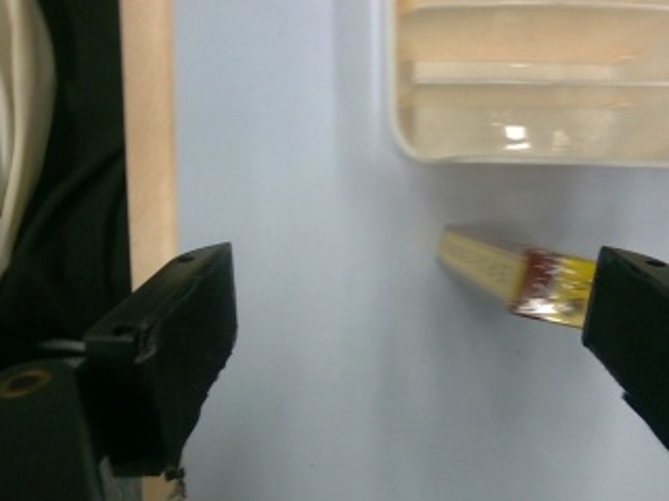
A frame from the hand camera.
Which one is farther, camera-wise: the spot at pixel (481, 437) or the small box near (519, 280)?
The spot at pixel (481, 437).
what depth is the spot at pixel (628, 449) at
276 mm.
which is deeper the spot at pixel (431, 341) or the spot at pixel (178, 337)
The spot at pixel (431, 341).
